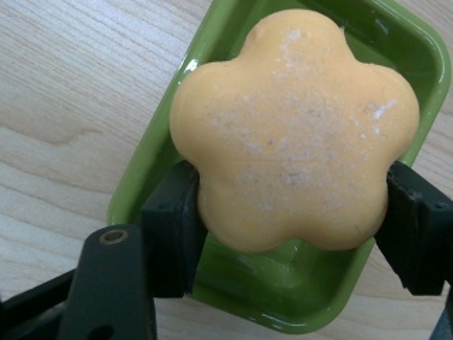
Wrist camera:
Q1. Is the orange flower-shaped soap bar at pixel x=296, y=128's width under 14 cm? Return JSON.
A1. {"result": true}

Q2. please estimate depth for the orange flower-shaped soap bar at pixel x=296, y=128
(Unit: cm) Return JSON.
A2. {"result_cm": 6.9}

